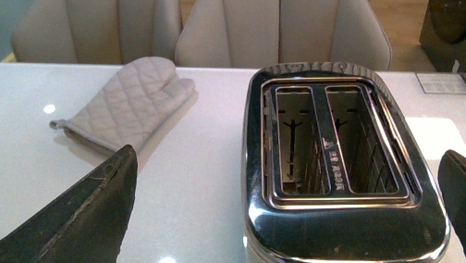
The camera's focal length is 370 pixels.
Question: What horizontal-and-vertical displacement aligns the gripper with the toaster? No need to be exact.
Answer: right by 0.06 m, then down by 0.15 m

